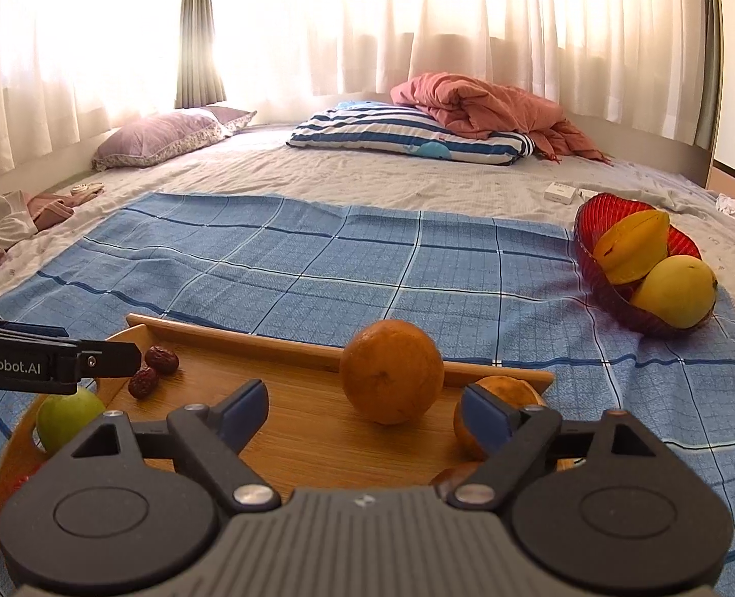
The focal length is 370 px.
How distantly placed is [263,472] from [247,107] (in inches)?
67.04

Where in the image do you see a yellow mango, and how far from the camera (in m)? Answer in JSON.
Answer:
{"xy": [676, 291], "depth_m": 0.290}

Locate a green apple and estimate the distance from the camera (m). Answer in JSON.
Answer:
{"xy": [67, 415], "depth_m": 0.172}

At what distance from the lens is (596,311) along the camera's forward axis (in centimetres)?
35.9

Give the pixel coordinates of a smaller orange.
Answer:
(502,395)

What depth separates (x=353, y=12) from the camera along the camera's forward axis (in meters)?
1.214

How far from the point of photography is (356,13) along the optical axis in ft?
3.987

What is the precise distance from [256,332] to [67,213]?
2.399 ft

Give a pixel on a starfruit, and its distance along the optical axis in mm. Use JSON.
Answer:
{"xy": [631, 248], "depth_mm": 353}

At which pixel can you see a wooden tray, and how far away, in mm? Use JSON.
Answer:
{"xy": [298, 438], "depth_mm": 234}

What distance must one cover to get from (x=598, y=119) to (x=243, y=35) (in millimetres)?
1552

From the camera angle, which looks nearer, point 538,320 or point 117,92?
point 538,320

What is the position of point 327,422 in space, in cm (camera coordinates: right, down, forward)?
(-2.7, 8.4, 24.6)

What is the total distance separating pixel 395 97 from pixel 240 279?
40.34 inches

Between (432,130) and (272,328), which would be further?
(432,130)

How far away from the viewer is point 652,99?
106.7 centimetres

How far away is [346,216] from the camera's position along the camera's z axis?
1.804 feet

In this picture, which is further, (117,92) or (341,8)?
(341,8)

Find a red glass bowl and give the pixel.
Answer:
(600,278)

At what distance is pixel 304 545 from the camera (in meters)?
0.045

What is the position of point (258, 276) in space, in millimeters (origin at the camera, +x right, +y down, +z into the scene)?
(-122, -24, 412)

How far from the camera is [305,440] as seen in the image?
0.766ft

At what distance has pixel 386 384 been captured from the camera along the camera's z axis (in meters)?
0.218
